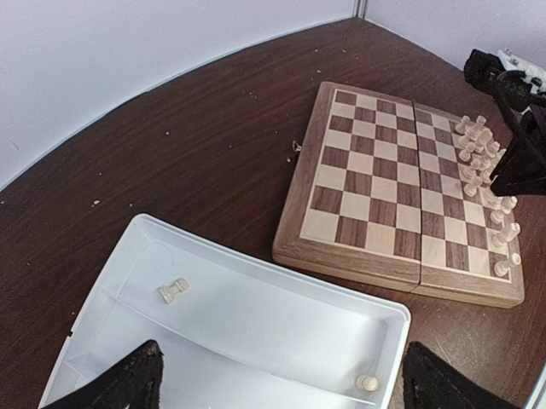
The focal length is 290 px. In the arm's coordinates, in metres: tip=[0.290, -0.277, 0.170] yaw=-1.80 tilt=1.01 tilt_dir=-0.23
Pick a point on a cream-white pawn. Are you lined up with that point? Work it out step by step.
Cream-white pawn: at (181, 285)
Going straight down, the gripper lands at: (281, 374)
Gap right in the image ≈ -0.096 m
Gap up in the image ≈ 0.077 m
Image right, in the arm's axes = (cos(yaw), sin(yaw)) = (cos(-1.80), sin(-1.80)) = (-0.227, -0.974)
Image up, in the arm's axes = (-sin(yaw), cos(yaw)) = (0.974, -0.227)
Move = gap right · image right + gap up · image up = -0.096 · (-0.227, -0.974) + 0.077 · (0.974, -0.227) = (0.097, 0.076) m
Target = tip + move = (0.290, -0.277) + (0.097, 0.076) = (0.387, -0.201) m
Distance to move = √(0.097² + 0.076²) = 0.123 m
Lined up (within 0.02 m)? 0.123 ≥ 0.02, so no
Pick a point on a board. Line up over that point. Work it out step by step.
Board: at (378, 213)
Going straight down, the gripper lands at: (281, 374)
Gap right in the image ≈ 0.097 m
Gap up in the image ≈ 0.150 m
Image right, in the arm's axes = (cos(yaw), sin(yaw)) = (cos(-1.80), sin(-1.80)) = (-0.227, -0.974)
Image up, in the arm's axes = (-sin(yaw), cos(yaw)) = (0.974, -0.227)
Move = gap right · image right + gap up · image up = 0.097 · (-0.227, -0.974) + 0.150 · (0.974, -0.227) = (0.124, -0.129) m
Target = tip + move = (0.290, -0.277) + (0.124, -0.129) = (0.414, -0.406) m
Distance to move = √(0.124² + (-0.129)²) = 0.179 m
Lined up already (within 0.02 m)? 0.179 ≥ 0.02, so no
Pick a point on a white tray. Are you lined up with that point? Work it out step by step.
White tray: at (260, 336)
Going straight down, the gripper lands at: (281, 374)
Gap right in the image ≈ -0.019 m
Gap up in the image ≈ 0.035 m
Image right, in the arm's axes = (cos(yaw), sin(yaw)) = (cos(-1.80), sin(-1.80)) = (-0.227, -0.974)
Image up, in the arm's axes = (-sin(yaw), cos(yaw)) = (0.974, -0.227)
Move = gap right · image right + gap up · image up = -0.019 · (-0.227, -0.974) + 0.035 · (0.974, -0.227) = (0.038, 0.011) m
Target = tip + move = (0.290, -0.277) + (0.038, 0.011) = (0.328, -0.266) m
Distance to move = √(0.038² + 0.011²) = 0.040 m
Lined up (within 0.02 m)? 0.040 ≥ 0.02, so no
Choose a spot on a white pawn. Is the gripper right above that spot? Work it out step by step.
White pawn: at (503, 267)
Going straight down, the gripper lands at: (281, 374)
Gap right in the image ≈ 0.233 m
Gap up in the image ≈ 0.078 m
Image right, in the arm's axes = (cos(yaw), sin(yaw)) = (cos(-1.80), sin(-1.80)) = (-0.227, -0.974)
Image up, in the arm's axes = (-sin(yaw), cos(yaw)) = (0.974, -0.227)
Move = gap right · image right + gap up · image up = 0.233 · (-0.227, -0.974) + 0.078 · (0.974, -0.227) = (0.023, -0.245) m
Target = tip + move = (0.290, -0.277) + (0.023, -0.245) = (0.313, -0.522) m
Distance to move = √(0.023² + (-0.245)²) = 0.246 m
Lined up (within 0.02 m)? 0.246 ≥ 0.02, so no
